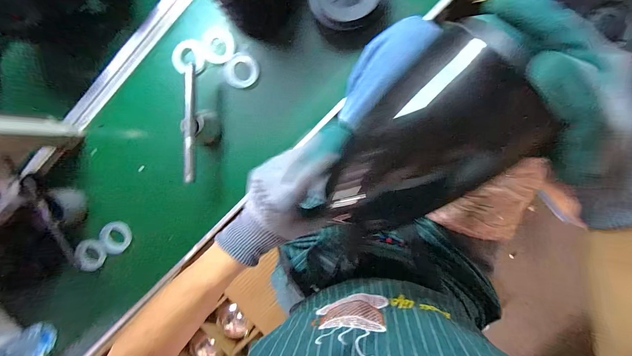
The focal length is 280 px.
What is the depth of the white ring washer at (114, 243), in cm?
57.6
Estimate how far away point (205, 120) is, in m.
0.481
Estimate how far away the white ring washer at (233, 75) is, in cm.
51.3
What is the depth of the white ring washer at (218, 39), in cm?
51.1
